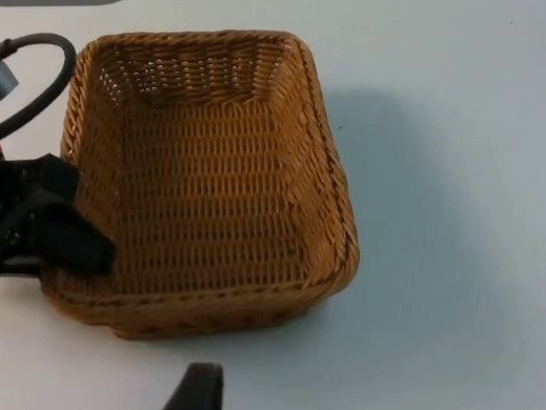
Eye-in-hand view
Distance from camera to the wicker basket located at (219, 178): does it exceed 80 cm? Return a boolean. false
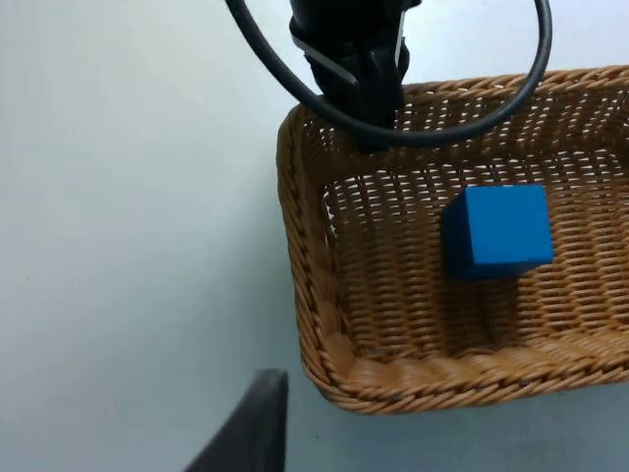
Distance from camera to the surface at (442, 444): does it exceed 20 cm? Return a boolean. true
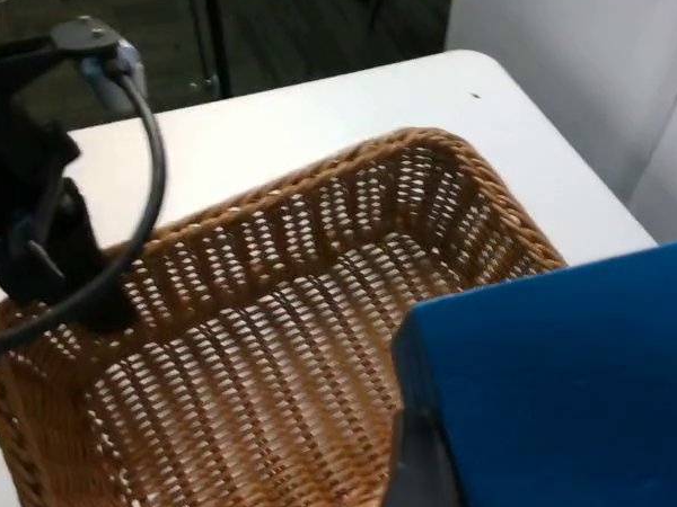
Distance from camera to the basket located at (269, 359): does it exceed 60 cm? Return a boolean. false
